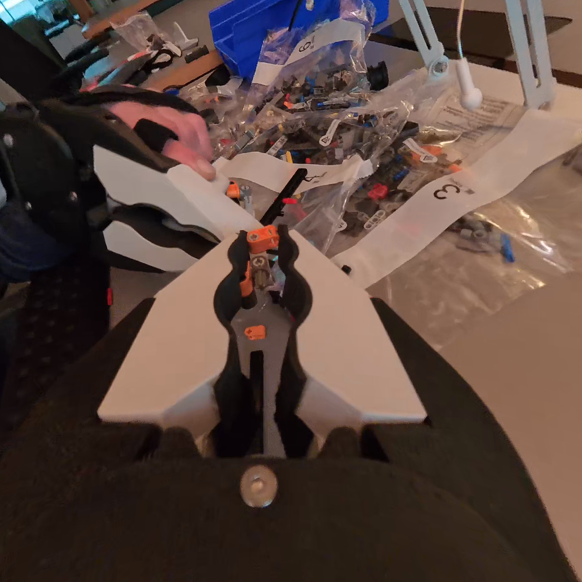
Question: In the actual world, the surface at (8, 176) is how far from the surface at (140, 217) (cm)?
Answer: Approximately 7.9 centimetres.

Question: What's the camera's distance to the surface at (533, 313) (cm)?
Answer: Estimated at 21.1 centimetres.

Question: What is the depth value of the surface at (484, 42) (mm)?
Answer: About 406 millimetres from the camera.

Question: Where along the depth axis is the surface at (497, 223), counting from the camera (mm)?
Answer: 246 millimetres or so.

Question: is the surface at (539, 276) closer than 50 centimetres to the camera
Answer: yep

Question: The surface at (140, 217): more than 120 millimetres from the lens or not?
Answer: yep

